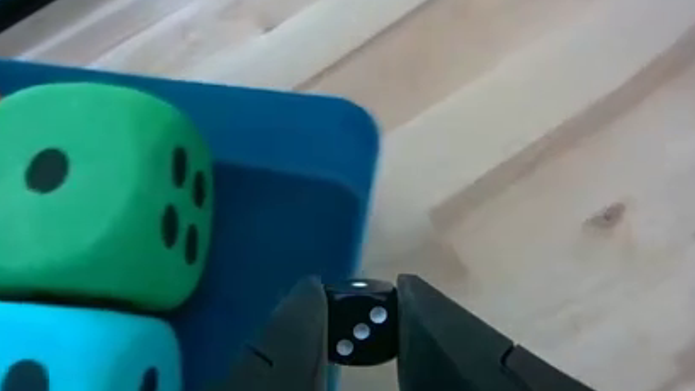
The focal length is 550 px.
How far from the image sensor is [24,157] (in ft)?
0.630

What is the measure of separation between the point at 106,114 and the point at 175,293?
7.6 cm

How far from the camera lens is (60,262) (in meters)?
0.181

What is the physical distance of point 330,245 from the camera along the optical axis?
0.855ft

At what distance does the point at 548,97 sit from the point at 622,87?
36mm

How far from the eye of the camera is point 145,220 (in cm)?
19.1

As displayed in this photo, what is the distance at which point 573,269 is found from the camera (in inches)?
9.92

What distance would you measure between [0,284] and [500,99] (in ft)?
0.764

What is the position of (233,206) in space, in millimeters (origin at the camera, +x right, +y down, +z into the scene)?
(-57, 5, 269)

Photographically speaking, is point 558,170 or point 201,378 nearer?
point 201,378

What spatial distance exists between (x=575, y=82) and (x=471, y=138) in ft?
0.196

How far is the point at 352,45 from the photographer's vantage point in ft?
0.963

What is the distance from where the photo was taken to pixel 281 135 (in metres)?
0.241

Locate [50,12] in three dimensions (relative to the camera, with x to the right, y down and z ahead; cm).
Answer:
(-17.5, -10.8, 31.2)

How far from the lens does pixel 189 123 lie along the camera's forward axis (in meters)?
0.226

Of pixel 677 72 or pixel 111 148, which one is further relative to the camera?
pixel 677 72

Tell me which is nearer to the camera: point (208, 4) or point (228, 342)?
point (228, 342)

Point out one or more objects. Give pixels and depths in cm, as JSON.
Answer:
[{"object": "teal die", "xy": [19, 374], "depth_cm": 16.7}]
